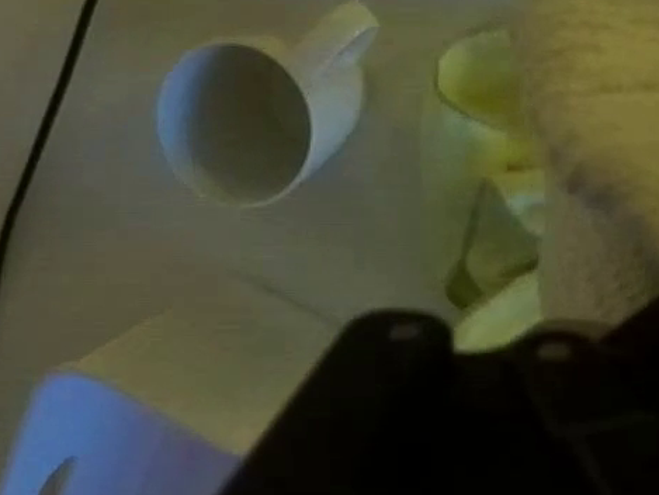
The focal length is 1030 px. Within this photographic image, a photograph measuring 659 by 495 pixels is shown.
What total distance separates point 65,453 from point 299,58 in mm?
249

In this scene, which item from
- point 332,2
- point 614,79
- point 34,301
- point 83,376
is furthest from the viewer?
point 34,301

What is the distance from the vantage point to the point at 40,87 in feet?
2.224

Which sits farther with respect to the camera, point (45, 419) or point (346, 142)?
point (346, 142)

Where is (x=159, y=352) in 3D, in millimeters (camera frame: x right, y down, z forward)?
(-81, 51, 544)

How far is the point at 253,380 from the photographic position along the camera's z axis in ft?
1.800

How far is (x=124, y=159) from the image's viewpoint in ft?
2.195

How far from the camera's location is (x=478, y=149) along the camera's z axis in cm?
56.0

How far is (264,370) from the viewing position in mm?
560

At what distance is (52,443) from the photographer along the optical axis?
0.567 meters

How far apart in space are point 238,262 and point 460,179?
15.9 centimetres

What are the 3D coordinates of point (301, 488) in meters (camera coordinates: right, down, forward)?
(-0.002, 0.023, 0.104)

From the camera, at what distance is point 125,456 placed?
683 mm

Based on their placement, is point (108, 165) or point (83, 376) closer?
point (83, 376)

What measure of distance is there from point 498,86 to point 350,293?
6.30 inches

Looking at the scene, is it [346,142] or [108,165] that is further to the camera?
[108,165]

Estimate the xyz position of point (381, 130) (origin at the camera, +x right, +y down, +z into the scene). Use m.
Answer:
(0.030, -0.068, 0.596)

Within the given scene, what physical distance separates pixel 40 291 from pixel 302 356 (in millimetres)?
219

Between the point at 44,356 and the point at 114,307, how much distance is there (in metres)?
0.069

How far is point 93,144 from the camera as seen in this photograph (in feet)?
2.215

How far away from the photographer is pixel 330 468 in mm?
106

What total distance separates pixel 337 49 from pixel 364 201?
13.8 cm

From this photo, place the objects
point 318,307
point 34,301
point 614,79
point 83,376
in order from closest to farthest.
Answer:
point 614,79 < point 83,376 < point 318,307 < point 34,301
